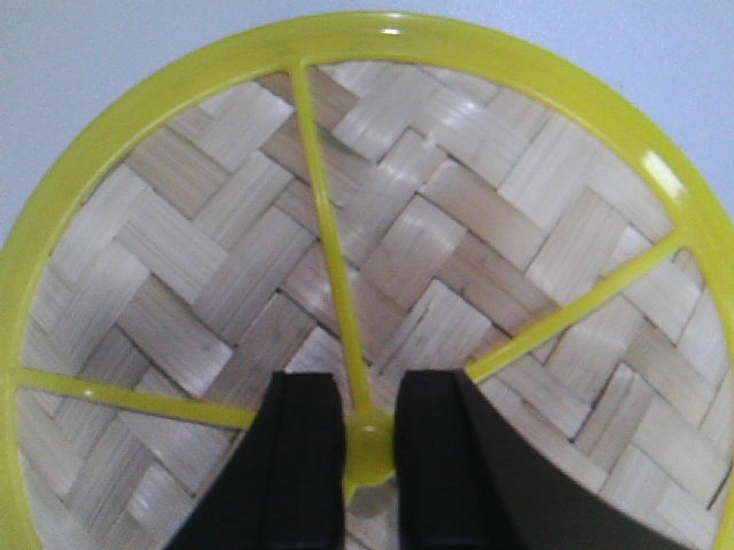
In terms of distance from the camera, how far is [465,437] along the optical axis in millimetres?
93

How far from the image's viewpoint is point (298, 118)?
145mm

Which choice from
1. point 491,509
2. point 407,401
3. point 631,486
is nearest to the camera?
point 491,509

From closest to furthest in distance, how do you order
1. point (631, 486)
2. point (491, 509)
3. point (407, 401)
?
point (491, 509)
point (407, 401)
point (631, 486)

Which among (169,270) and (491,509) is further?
(169,270)

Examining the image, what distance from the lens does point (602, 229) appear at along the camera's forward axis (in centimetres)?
14.4

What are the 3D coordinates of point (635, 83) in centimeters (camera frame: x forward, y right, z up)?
(18.1, 8.7, 5.7)

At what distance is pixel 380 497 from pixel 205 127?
0.100 meters

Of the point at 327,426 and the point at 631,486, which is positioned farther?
the point at 631,486

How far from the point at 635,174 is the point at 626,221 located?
0.53 inches

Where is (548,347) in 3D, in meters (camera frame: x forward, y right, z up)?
(0.137, 0.045, -0.021)

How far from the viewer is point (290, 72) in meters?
0.148

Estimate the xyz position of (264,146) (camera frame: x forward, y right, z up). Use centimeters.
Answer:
(14.5, -2.5, 3.0)

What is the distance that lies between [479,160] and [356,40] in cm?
4.6

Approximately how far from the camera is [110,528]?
131 mm

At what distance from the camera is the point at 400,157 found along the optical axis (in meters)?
0.144

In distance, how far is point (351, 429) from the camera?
0.386 feet

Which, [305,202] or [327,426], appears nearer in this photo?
[327,426]

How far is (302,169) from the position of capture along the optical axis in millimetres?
142

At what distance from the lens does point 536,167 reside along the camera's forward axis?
14.6 cm

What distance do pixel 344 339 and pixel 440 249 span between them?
3.2 cm

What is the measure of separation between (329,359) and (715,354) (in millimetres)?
97

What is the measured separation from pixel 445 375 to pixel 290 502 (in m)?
0.042
